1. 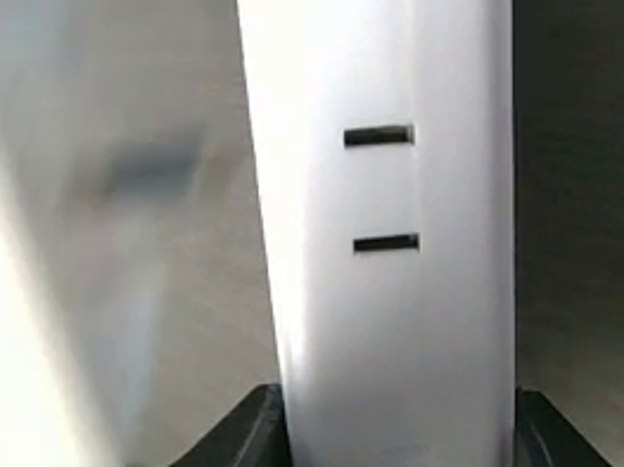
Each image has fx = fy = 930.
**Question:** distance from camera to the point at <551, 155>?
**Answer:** Roughly 15 centimetres.

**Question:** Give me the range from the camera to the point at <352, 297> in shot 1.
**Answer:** It's roughly 11 centimetres from the lens.

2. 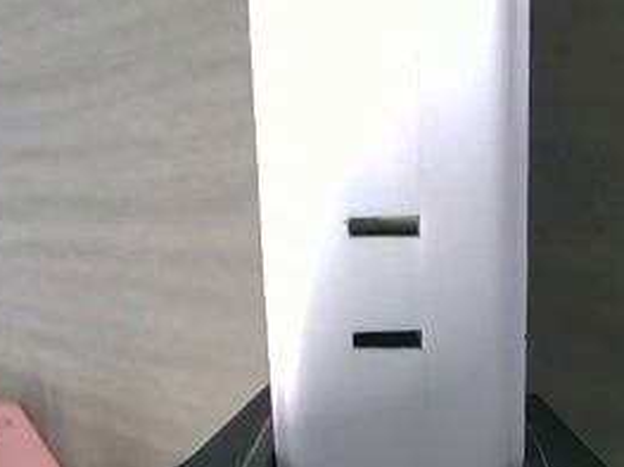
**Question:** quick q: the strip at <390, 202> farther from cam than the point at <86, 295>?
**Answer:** no

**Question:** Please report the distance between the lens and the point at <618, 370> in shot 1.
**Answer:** I'd say 15 centimetres.

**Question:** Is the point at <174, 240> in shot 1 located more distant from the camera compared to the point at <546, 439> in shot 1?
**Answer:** yes

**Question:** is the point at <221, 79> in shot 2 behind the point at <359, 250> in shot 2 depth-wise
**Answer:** yes

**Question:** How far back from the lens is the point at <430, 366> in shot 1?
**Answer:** Approximately 12 centimetres.

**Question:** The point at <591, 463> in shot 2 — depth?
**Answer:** 10 centimetres or so.

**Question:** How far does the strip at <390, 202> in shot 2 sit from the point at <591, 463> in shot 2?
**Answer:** 4 centimetres or so.

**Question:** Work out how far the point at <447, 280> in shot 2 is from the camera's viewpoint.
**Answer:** I'd say 10 centimetres.

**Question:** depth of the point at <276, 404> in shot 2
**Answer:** The camera is 11 centimetres from the point at <276, 404> in shot 2.

